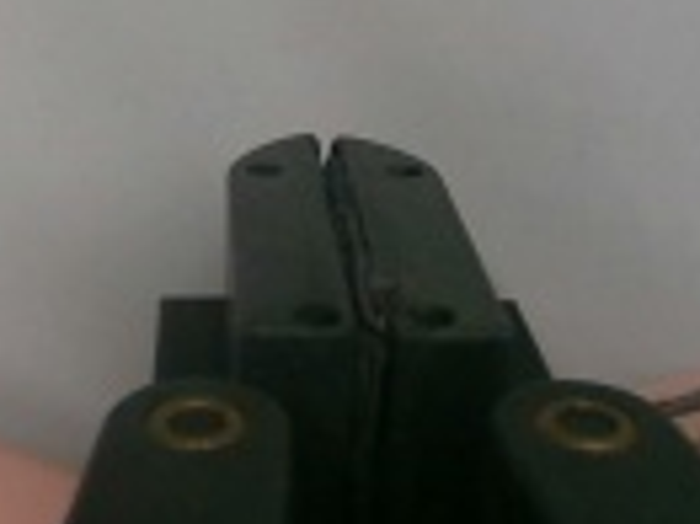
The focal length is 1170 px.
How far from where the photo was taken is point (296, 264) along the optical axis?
0.08m

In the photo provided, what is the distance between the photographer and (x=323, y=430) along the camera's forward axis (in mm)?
77

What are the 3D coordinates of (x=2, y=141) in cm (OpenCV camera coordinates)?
(-3.5, -1.2, 11.4)

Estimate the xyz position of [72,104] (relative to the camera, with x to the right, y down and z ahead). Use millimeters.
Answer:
(-29, -16, 116)

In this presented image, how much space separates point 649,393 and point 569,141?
2.7 centimetres

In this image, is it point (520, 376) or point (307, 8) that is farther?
point (307, 8)

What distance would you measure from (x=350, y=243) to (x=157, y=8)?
47 millimetres

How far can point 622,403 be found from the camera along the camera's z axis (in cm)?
7.5

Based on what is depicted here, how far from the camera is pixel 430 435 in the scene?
0.254ft

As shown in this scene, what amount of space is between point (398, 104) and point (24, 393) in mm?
48

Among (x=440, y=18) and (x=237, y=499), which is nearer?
(x=237, y=499)

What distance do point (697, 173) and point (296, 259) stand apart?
5.8 centimetres

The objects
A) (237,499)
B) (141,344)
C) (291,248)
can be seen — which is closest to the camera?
(237,499)

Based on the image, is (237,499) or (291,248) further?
(291,248)

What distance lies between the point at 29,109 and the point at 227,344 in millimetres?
45

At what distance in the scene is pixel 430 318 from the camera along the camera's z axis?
0.08 meters

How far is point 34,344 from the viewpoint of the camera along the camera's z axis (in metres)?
0.11

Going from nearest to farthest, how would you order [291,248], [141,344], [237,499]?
[237,499]
[291,248]
[141,344]

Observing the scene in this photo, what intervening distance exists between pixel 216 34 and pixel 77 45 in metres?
0.01

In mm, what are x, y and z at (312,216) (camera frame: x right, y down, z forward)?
(-3, -4, 88)

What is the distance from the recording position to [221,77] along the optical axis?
0.12 meters

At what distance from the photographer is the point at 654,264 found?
12.1cm

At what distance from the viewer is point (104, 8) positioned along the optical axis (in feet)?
0.39
